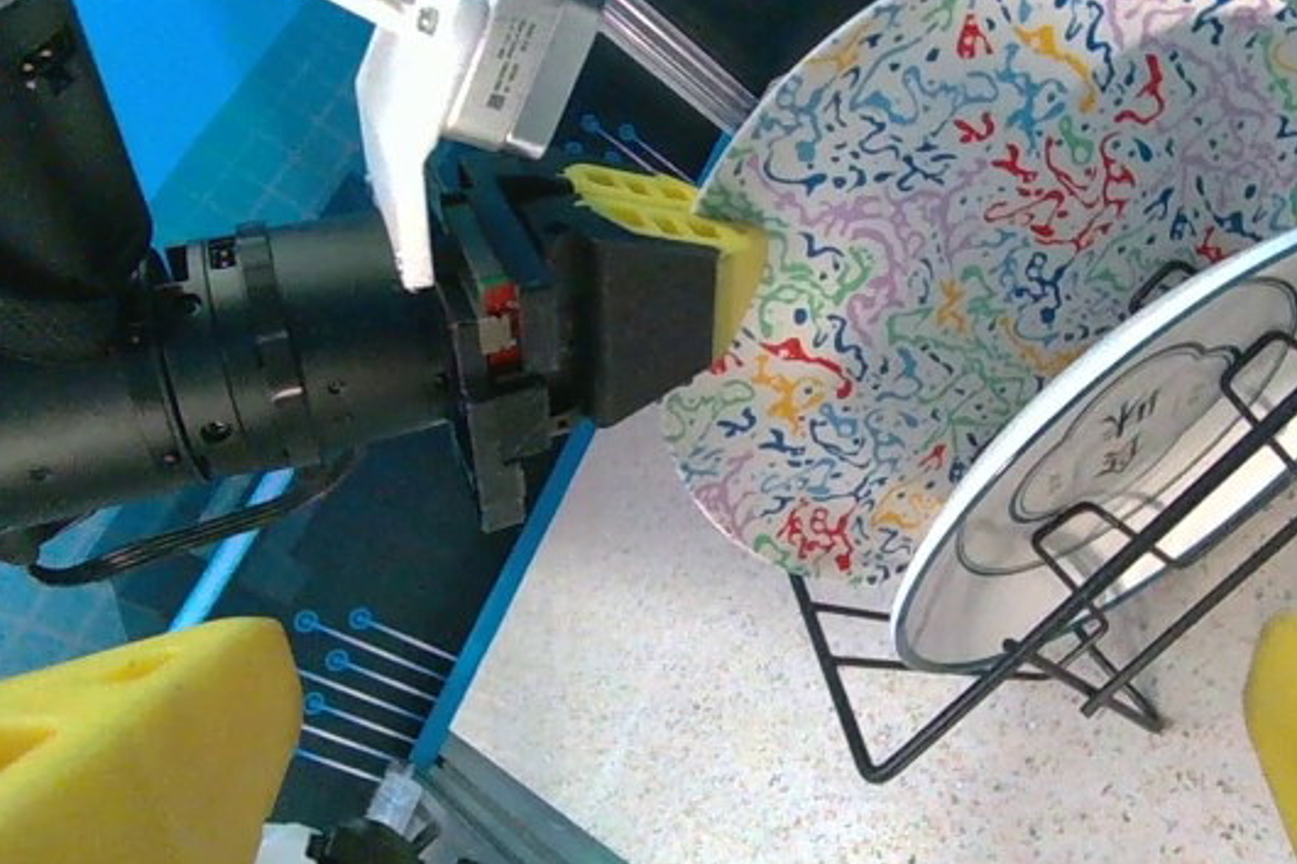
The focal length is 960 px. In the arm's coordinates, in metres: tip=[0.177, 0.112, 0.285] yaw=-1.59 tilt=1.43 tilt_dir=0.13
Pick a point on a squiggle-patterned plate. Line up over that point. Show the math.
Squiggle-patterned plate: pixel (1070, 113)
Going straight down, the gripper lands: below the picture
Error right in the picture ~ 0.032 m
Error up in the picture ~ 0.209 m
Picture right, in the arm's axes = (cos(yaw), sin(yaw)) = (cos(-1.59), sin(-1.59)) = (-0.019, -1.000)
Picture up, in the arm's axes = (-sin(yaw), cos(yaw)) = (1.000, -0.019)
Move = error right * picture right + error up * picture up = 0.032 * (-0.019, -1.000) + 0.209 * (1.000, -0.019) = (0.208, -0.036) m
Goal = tip + move = (0.177, 0.112) + (0.208, -0.036) = (0.385, 0.076) m
Distance to move = sqrt(0.208**2 + (-0.036)**2) = 0.211 m
Lined up before moving (within 0.02 m)? 0.211 >= 0.02, so no
